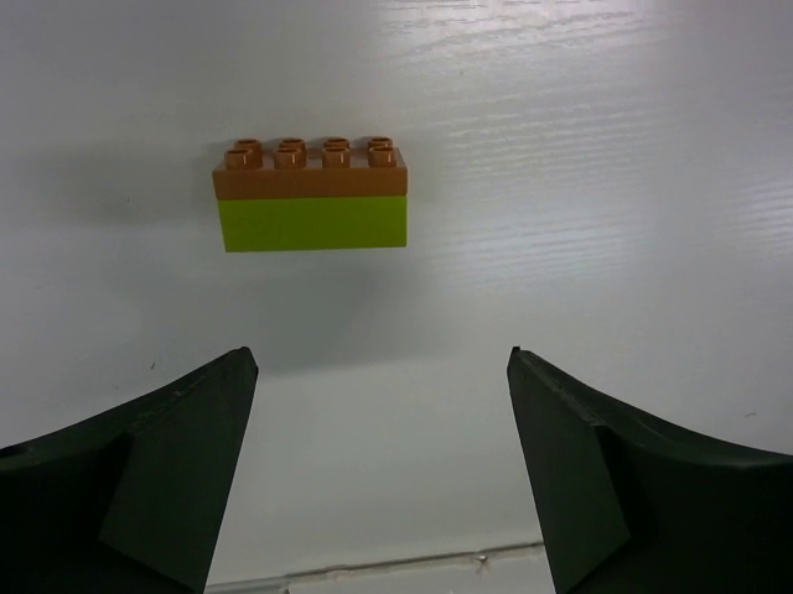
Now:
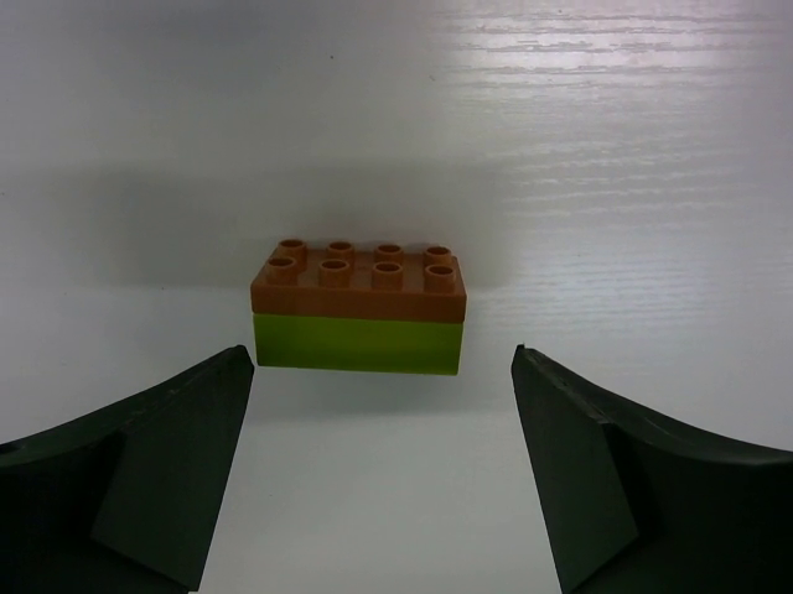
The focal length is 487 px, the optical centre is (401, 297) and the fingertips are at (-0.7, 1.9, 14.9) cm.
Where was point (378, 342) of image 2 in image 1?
[333, 219]
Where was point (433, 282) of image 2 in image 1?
[377, 159]
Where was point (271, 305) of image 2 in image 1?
[234, 189]
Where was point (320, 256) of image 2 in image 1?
[273, 150]
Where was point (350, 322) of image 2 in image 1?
[306, 201]
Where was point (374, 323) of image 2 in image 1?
[328, 200]
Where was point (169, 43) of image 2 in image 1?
out of view
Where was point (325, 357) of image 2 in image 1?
[287, 237]
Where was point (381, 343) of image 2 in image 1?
[335, 219]
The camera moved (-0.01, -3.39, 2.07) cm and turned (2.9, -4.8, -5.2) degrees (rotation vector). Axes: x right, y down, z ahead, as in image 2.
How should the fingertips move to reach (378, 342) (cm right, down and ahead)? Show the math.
Match in image 1: (333, 219)
Lens distortion: small
Corrected for the turn = (333, 219) rotated by (-2.9, 4.8, 5.2) degrees = (381, 241)
Disparity in y = 241 - 342 = -101 px
Pixels from centre = 241 - 297 = -56 px
Depth = (focal length · move down - pixels from centre · move ahead) / disparity = (487 · (-3.39) - (-56) · 2.07) / (-101) = (-1650.93 - (-115.92)) / (-101) = -1535.01 / (-101) = 15.2 cm
Right of the camera = (x - centre x) · depth / focal length = (378 - 401) · 15.2 / 487 = -0.7 cm
Down from the camera = (y - centre y) · depth / focal length = (342 - 297) · 15.2 / 487 = 1.4 cm
Offset = (right, down, depth) - fingertips = (-0.7, 1.4, 15.2) - (-0.7, 1.9, 14.9) = (0.0, -0.5, 0.3) cm
If I closed now, would that point be between the fingertips? yes
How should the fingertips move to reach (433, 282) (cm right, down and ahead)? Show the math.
Match in image 1: (377, 159)
Lens distortion: small
Corrected for the turn = (377, 159) rotated by (-2.9, 4.8, 5.2) degrees = (429, 185)
Disparity in y = 185 - 282 = -97 px
Pixels from centre = 185 - 297 = -112 px
Depth = (focal length · move down - pixels from centre · move ahead) / disparity = (487 · (-3.39) - (-112) · 2.07) / (-97) = (-1650.93 - (-231.84)) / (-97) = -1419.09 / (-97) = 14.6 cm
Right of the camera = (x - centre x) · depth / focal length = (433 - 401) · 14.6 / 487 = 1.0 cm
Down from the camera = (y - centre y) · depth / focal length = (282 - 297) · 14.6 / 487 = -0.4 cm
Offset = (right, down, depth) - fingertips = (1.0, -0.4, 14.6) - (-0.7, 1.9, 14.9) = (1.7, -2.3, -0.3) cm
If I closed now, would that point be between the fingertips? no
